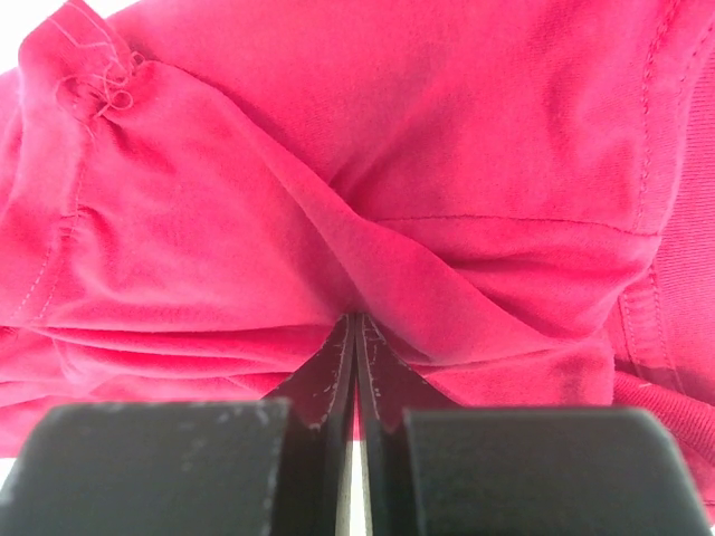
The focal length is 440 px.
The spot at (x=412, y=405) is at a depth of 8 cm.
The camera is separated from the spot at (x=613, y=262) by 11 cm.
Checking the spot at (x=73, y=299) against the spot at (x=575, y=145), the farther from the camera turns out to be the spot at (x=73, y=299).
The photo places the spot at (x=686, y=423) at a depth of 13 cm.
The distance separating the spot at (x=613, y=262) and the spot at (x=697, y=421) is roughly 7 cm.
